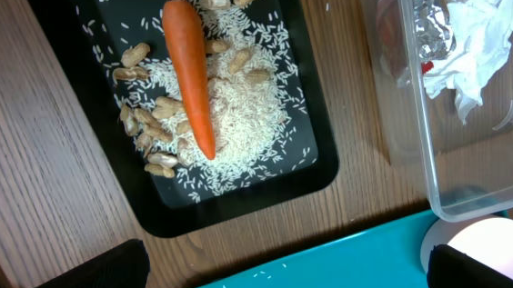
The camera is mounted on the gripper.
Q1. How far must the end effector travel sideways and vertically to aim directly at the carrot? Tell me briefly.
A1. I'd say 0.083 m left and 0.062 m up.

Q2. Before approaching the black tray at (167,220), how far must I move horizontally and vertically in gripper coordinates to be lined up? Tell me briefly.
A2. You'd move 0.117 m left and 0.113 m down.

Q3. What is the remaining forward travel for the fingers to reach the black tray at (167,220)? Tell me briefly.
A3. 0.155 m in the pointing direction.

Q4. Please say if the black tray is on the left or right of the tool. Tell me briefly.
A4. Going by the photo, left.

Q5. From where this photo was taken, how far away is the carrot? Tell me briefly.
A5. Somewhere near 0.227 m.

